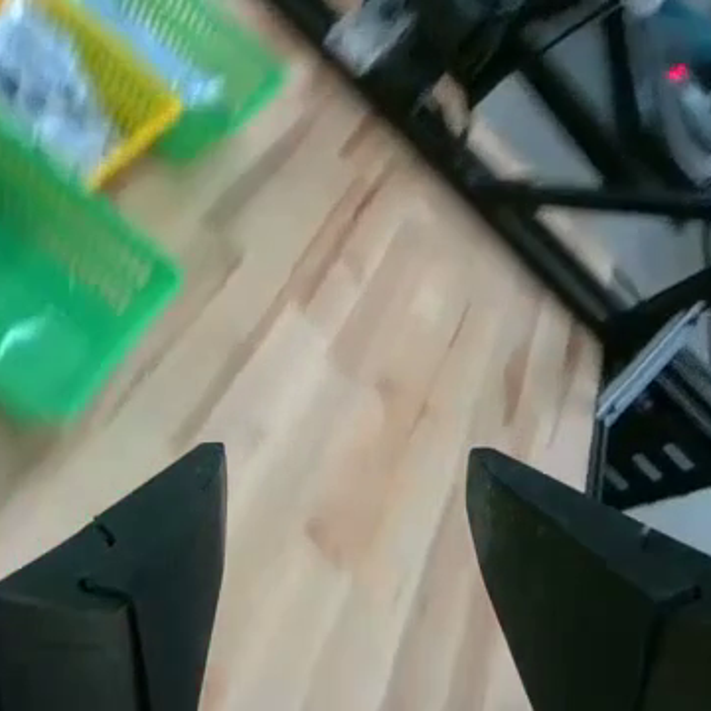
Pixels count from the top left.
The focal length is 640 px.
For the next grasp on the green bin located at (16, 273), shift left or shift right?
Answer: left
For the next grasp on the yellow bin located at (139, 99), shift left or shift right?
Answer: left
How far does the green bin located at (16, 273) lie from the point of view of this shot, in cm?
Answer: roughly 34.8 cm
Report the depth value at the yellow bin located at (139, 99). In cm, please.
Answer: roughly 40.7 cm
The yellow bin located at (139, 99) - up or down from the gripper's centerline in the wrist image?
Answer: up
